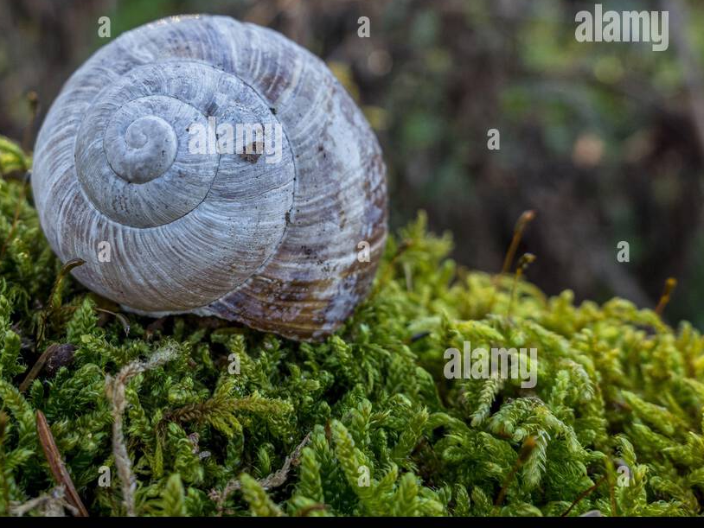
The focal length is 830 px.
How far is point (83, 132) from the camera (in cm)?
9.2
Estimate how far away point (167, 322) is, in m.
0.10
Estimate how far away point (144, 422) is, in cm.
8.5
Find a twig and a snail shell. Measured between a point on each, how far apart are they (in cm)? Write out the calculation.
Twig: at (118, 416), depth: about 8.2 cm
Snail shell: at (215, 178), depth: about 8.9 cm
Gap in the image plane: about 2.5 cm
Depth gap = 8.9 - 8.2 = 0.7 cm
Straight-line distance = sqrt(gap in the image plane^2 + depth gap^2) = sqrt(2.5^2 + 0.7^2) = 2.6 cm
